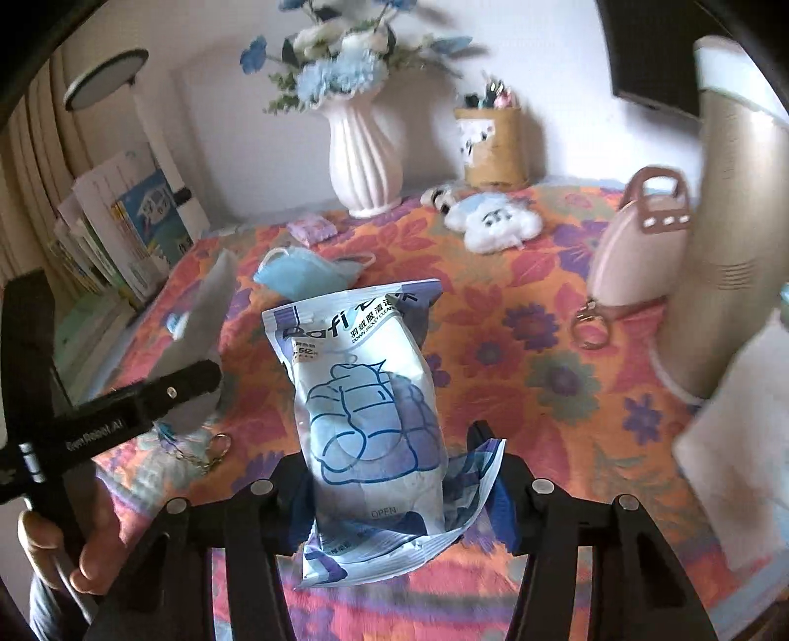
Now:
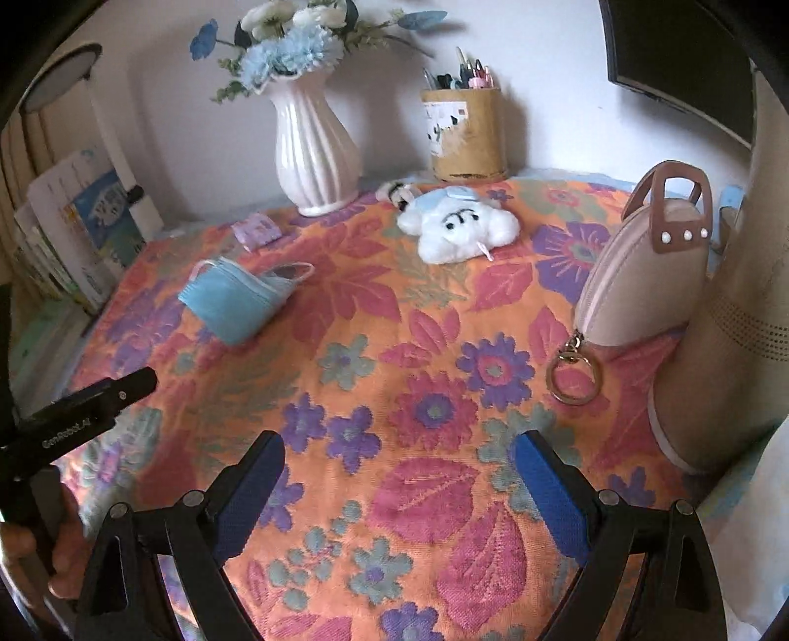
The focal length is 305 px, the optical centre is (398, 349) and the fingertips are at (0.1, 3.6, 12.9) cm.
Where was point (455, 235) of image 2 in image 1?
[493, 230]
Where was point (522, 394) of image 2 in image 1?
[553, 342]
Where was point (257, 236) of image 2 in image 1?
[316, 233]
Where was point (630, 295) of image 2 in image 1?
[628, 266]
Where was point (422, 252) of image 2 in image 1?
[468, 244]
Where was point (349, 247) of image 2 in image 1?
[402, 242]
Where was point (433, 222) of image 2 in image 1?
[475, 220]
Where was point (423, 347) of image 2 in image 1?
[476, 311]
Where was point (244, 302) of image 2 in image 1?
[321, 280]
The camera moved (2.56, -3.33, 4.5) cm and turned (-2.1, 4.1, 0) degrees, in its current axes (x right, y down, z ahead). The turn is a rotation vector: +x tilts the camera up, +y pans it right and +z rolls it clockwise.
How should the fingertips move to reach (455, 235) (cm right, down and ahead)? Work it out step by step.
In image 1: (493, 230)
Lens distortion: too large to triangulate
Depth ~ 19.3 cm
Right of the camera ~ 3.8 cm
Down from the camera ~ -7.7 cm
Offset = (right, down, depth) - fingertips = (3.8, -7.7, 19.3) - (0.1, 3.6, 12.9) = (3.7, -11.3, 6.4) cm
Would the fingertips close on that exact spot? no
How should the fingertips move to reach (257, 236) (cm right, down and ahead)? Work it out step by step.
In image 1: (316, 233)
Lens distortion: too large to triangulate
Depth ~ 28.0 cm
Right of the camera ~ -14.8 cm
Down from the camera ~ -11.9 cm
Offset = (right, down, depth) - fingertips = (-14.8, -11.9, 28.0) - (0.1, 3.6, 12.9) = (-14.9, -15.5, 15.1) cm
Would the fingertips close on that exact spot? no
